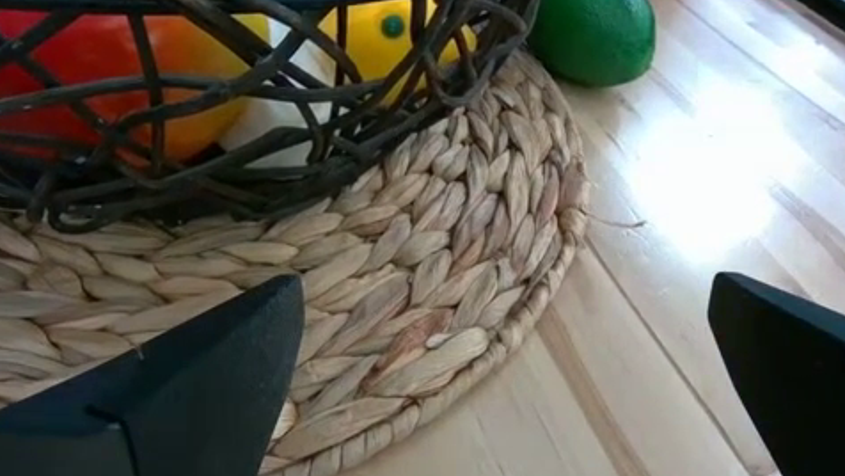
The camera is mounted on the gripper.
Question: The lime, left or right of the fingertips, and how much (centimeters)? Number only. Positive means right.
Answer: 5.4

Question: Is the yellow lemon at a distance of less than 4 centimetres from the tips of the gripper fingers?
Answer: No

Question: Please report the distance between the lens and the lime. Report lengths in centimeters. Number only.
Answer: 30.1

